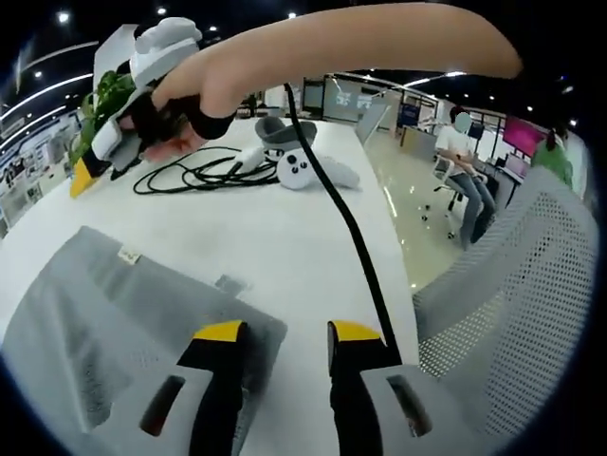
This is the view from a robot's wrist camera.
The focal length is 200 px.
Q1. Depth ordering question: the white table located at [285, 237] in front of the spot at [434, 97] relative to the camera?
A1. Yes

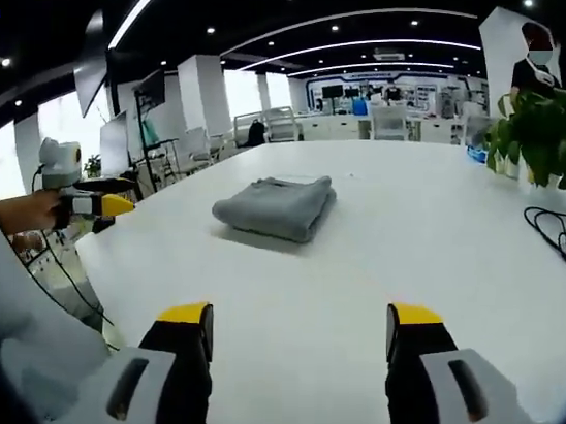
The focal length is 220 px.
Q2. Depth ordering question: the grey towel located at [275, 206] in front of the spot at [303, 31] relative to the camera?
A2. Yes

